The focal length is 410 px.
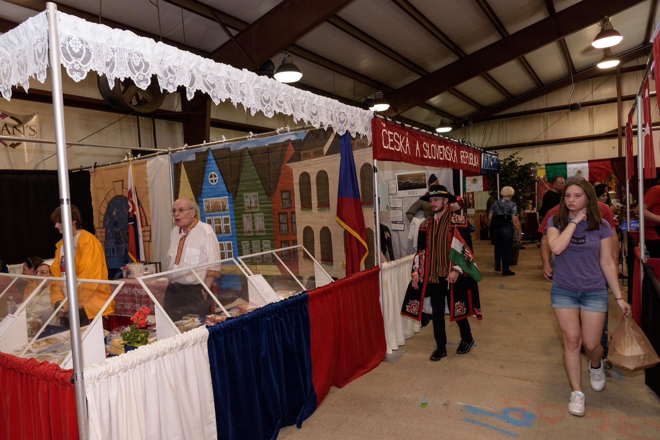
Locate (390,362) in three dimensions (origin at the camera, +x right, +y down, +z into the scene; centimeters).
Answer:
(54, 127, 362)

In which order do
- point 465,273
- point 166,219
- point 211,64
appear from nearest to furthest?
point 211,64, point 465,273, point 166,219

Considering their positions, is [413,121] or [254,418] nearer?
[254,418]

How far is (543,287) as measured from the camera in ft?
20.0

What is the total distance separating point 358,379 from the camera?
3293 millimetres

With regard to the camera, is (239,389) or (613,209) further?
(613,209)

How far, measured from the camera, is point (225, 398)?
7.38 feet

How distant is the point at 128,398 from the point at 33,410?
44 centimetres

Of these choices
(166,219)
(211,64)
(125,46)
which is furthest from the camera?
(166,219)

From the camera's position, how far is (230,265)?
2941mm

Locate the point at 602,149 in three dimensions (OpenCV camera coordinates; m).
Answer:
(8.69, -2.24, 12.98)

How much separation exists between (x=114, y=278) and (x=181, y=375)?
5038mm

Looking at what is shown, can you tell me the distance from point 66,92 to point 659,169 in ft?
37.3

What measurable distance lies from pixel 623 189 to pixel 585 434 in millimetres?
9771

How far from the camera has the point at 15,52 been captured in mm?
1721

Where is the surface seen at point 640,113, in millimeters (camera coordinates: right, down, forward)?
(2432, -834, 3186)

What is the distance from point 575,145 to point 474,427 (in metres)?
13.5

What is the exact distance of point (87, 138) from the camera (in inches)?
281

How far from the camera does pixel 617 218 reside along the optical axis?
7.16 meters

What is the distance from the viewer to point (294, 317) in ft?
9.02

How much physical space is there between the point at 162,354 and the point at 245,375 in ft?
1.76

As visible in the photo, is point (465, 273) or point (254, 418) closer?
point (254, 418)

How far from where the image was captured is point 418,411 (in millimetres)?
2773
